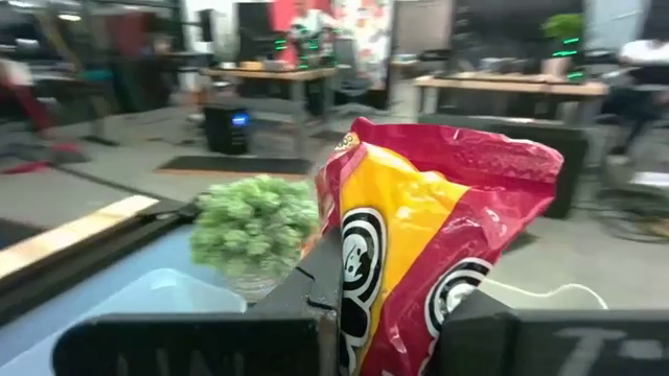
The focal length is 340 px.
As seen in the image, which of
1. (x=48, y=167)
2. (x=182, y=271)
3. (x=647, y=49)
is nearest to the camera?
(x=182, y=271)

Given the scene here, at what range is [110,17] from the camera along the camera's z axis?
4.166m

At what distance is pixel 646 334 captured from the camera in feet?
0.115

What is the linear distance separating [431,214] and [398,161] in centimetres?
1.9

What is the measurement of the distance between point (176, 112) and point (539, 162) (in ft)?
18.480

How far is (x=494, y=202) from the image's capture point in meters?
0.077

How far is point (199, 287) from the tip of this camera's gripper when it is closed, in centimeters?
29.3

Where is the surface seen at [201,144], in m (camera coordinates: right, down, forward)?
(-1.472, -0.469, 3.843)

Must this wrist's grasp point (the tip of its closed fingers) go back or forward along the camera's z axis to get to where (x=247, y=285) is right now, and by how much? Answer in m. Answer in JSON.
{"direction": "forward", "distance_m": 0.259}

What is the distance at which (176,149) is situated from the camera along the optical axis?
3.692 m

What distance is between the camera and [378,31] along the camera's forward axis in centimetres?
495.5

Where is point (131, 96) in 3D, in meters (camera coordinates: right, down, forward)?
(-2.696, -1.206, 4.553)

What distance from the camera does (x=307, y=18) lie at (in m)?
4.132

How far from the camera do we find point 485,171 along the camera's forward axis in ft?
0.275

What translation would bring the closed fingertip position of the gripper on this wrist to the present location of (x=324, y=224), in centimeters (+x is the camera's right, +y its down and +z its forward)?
(-1.3, -0.6, 0.1)

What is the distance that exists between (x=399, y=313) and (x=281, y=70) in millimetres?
3417

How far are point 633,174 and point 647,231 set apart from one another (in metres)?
0.708

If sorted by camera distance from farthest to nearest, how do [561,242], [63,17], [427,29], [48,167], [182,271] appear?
[427,29]
[63,17]
[48,167]
[561,242]
[182,271]

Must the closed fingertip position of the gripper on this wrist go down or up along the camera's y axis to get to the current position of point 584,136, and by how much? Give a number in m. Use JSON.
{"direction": "up", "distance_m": 0.325}

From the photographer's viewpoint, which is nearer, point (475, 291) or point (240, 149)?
point (475, 291)

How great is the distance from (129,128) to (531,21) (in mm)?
4748

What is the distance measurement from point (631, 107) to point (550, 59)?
933mm

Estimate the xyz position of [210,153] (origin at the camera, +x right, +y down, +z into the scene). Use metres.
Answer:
(-1.271, -0.349, 3.578)

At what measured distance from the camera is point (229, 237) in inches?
13.30

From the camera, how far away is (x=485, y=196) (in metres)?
0.077

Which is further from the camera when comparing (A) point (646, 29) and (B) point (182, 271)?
(A) point (646, 29)

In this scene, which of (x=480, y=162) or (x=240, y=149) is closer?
(x=480, y=162)
